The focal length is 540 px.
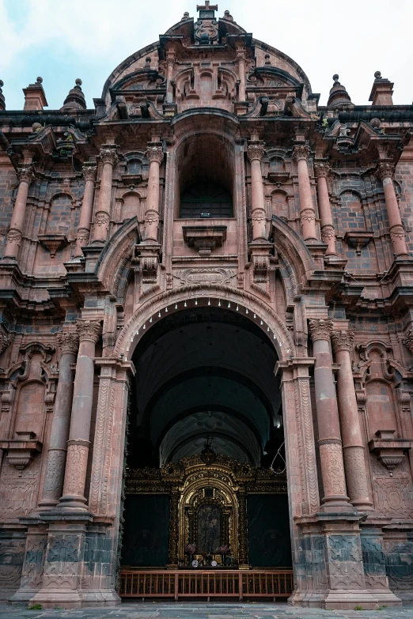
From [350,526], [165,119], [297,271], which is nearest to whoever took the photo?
[350,526]

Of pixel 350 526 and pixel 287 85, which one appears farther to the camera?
pixel 287 85

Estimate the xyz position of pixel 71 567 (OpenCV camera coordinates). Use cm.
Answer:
(-298, 570, 1185)

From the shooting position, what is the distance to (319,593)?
11867mm

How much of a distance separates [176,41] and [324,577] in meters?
18.8

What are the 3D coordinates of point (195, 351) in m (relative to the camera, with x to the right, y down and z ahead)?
(-0.44, 1.73, 22.16)

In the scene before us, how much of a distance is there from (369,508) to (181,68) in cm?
1677

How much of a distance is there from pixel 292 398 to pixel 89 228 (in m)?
8.61

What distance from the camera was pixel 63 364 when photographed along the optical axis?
14.8 meters

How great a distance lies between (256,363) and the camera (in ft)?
71.2

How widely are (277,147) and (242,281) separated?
19.3 ft

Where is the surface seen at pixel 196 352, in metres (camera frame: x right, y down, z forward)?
(-0.41, 1.77, 22.25)

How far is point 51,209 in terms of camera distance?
62.4 ft

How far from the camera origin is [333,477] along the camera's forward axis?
12773 mm

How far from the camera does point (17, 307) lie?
53.6ft

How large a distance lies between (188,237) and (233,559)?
1345 cm

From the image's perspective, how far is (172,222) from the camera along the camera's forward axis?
1700 cm

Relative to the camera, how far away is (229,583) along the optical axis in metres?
15.5

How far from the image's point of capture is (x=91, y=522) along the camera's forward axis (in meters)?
12.6

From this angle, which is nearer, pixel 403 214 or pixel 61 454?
pixel 61 454

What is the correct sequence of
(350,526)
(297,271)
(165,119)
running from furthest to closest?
1. (165,119)
2. (297,271)
3. (350,526)

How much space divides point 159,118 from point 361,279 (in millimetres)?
8745

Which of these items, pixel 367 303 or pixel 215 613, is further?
pixel 367 303
